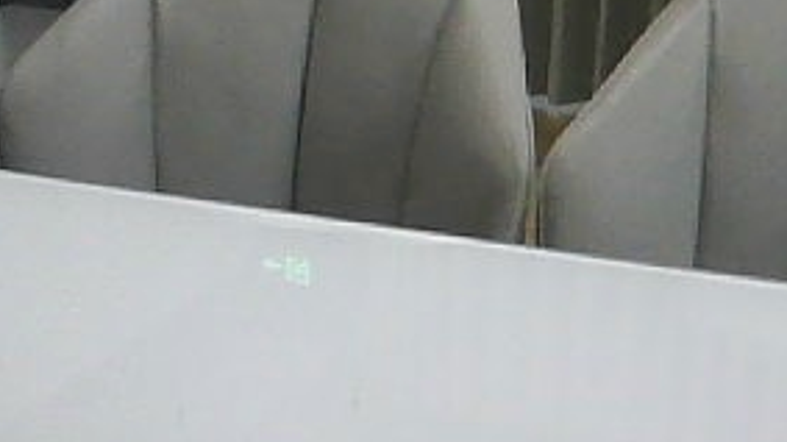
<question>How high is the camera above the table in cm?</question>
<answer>It's 31.6 centimeters up.</answer>
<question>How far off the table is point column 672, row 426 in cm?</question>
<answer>It's 0.0 centimeters up.</answer>
